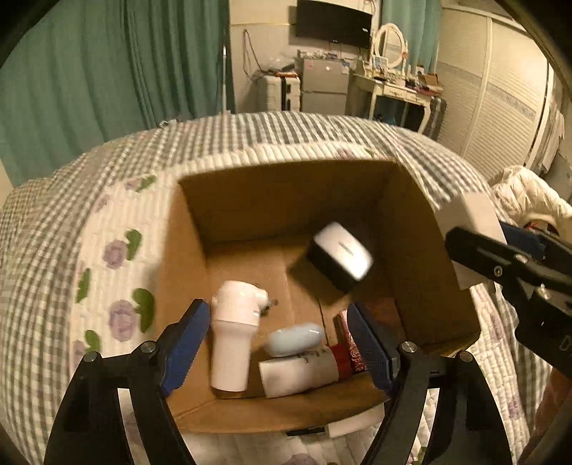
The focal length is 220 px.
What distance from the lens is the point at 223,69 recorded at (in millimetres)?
1462

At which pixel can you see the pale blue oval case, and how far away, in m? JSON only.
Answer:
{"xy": [295, 338], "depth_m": 0.164}

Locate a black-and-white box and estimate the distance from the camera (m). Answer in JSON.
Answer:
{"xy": [340, 256], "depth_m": 0.210}

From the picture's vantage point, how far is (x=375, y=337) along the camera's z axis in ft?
0.25

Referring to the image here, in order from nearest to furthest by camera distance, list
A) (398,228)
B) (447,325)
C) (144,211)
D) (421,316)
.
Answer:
(447,325) < (421,316) < (398,228) < (144,211)

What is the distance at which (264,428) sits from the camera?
85 mm

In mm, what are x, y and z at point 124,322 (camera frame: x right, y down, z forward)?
(-163, 83, 184)

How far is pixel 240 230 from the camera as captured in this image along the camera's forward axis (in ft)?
0.78

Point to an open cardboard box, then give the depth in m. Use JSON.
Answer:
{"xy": [422, 236], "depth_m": 0.171}

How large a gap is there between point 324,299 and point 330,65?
6.064 ft

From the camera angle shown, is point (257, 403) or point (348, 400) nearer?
point (348, 400)

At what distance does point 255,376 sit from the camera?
178mm

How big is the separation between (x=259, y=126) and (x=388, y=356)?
45.5 cm

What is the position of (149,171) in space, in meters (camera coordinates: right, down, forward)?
(-0.227, -0.130, 0.331)

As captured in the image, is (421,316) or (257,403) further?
(421,316)

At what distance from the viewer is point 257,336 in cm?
20.0

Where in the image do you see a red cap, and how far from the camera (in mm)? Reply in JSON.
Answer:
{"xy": [342, 361], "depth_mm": 162}

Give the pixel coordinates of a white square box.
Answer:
(472, 229)

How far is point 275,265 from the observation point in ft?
0.79

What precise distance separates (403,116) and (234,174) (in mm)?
2603

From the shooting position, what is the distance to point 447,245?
0.09m

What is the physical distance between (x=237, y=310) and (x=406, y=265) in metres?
0.17

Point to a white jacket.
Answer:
(529,197)
